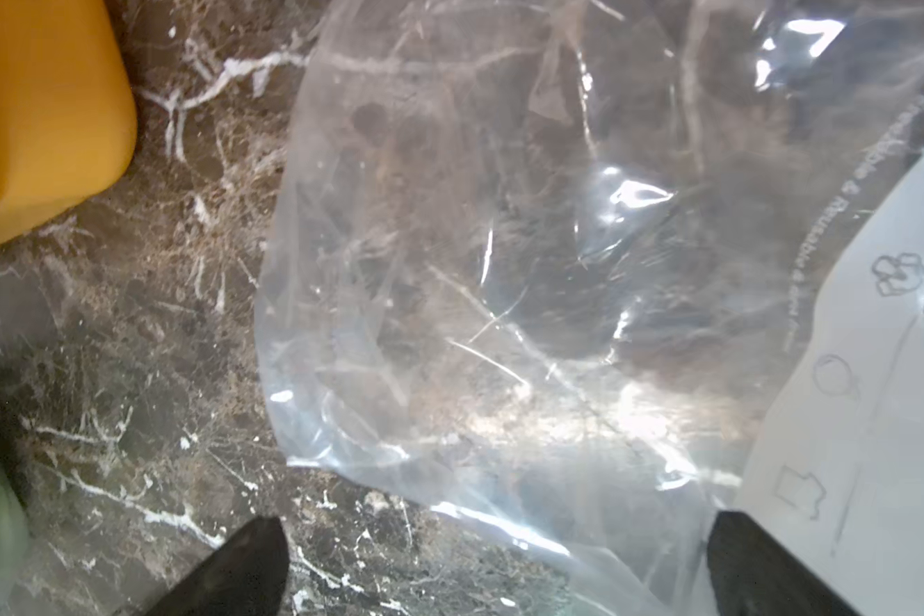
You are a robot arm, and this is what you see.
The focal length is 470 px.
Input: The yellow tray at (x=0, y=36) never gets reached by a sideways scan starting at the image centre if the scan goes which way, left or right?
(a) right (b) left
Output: a
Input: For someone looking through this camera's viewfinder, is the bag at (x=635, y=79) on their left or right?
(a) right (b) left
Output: a
